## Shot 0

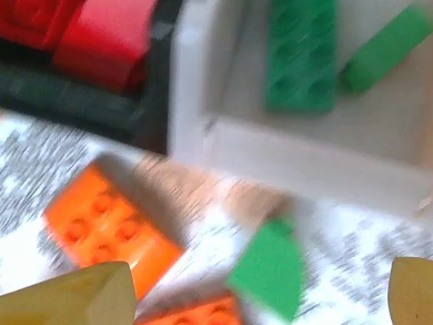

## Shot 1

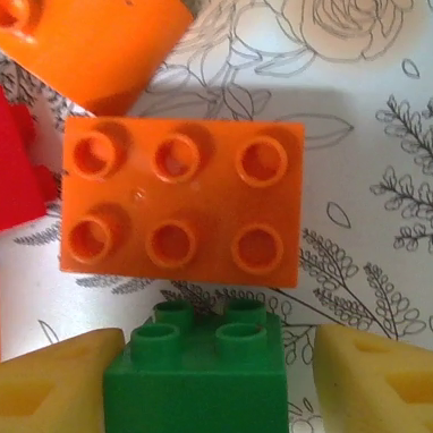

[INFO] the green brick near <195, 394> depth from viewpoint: 7 centimetres
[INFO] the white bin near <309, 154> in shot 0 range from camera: 17 centimetres
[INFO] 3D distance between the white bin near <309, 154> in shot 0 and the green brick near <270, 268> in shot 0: 5 centimetres
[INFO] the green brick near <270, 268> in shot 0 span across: 3 centimetres
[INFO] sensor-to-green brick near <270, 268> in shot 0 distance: 17 centimetres
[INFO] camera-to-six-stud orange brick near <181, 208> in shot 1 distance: 9 centimetres
